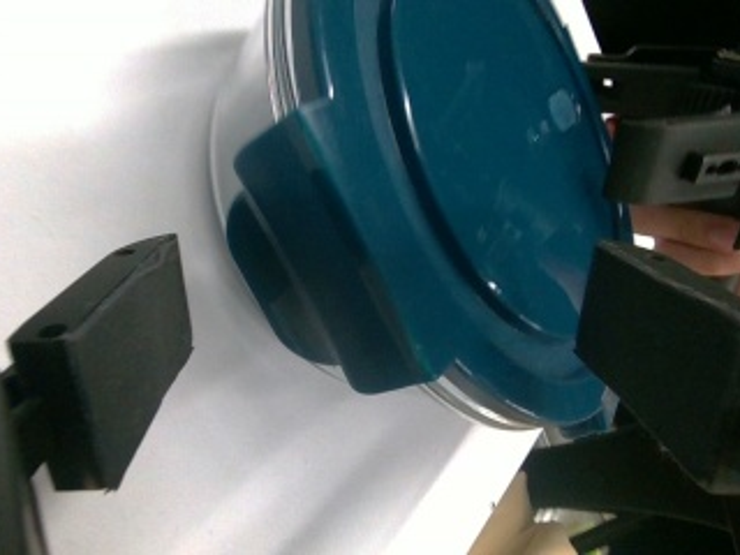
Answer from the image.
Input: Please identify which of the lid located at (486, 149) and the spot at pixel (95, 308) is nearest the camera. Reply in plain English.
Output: The spot at pixel (95, 308) is in front.
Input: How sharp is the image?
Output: Somewhat soft and grainy
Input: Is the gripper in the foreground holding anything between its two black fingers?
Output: No, the fingers are open on either side of a container and don't appear to be gripping it.
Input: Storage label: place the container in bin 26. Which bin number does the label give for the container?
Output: Bin 26
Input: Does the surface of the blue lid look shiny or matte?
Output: It looks smooth and shiny, with small bright reflections on it.
